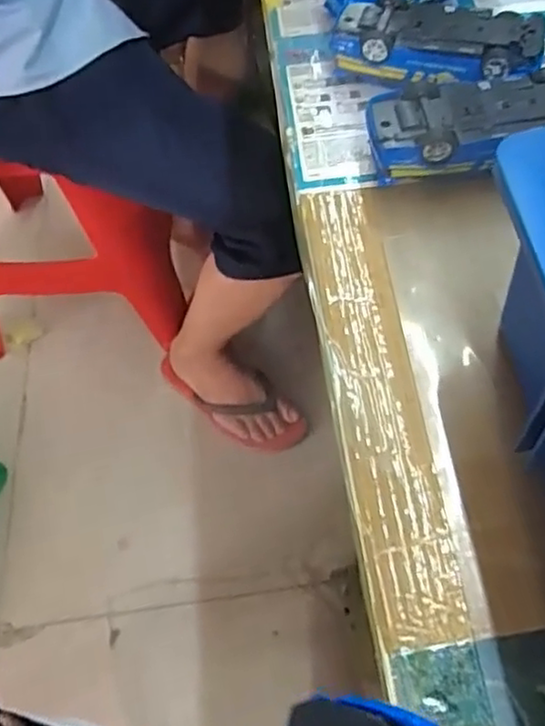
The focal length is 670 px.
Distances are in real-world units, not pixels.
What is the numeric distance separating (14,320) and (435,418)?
999 mm

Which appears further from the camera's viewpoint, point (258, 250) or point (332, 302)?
point (258, 250)

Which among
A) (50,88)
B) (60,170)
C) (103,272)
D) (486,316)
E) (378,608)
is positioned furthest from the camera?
(103,272)

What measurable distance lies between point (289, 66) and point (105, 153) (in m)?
0.308

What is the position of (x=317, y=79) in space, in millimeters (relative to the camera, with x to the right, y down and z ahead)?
(30, -192, 431)

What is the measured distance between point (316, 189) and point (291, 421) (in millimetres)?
714

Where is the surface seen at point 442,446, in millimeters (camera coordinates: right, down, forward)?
(78, 37, 314)

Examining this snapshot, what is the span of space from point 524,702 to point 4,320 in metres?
1.073

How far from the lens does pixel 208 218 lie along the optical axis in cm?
72.8

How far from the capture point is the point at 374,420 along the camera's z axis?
31.8cm

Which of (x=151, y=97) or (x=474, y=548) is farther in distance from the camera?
(x=151, y=97)

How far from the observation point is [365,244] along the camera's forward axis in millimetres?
367

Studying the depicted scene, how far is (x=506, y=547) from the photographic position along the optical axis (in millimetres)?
295

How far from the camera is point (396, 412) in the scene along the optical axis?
1.055 feet

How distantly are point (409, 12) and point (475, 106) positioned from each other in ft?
0.307

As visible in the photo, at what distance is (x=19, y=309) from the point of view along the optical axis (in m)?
1.170

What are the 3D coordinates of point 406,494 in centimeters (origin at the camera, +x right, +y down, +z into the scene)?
(5.9, 5.5, 30.3)

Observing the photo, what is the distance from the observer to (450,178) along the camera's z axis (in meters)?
0.385

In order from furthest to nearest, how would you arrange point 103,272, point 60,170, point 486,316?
point 103,272 > point 60,170 > point 486,316

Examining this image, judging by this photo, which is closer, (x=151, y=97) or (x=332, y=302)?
(x=332, y=302)

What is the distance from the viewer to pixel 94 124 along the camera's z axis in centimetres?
67.0

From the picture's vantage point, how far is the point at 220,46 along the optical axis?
1.032 m

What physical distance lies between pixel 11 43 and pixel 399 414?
580mm
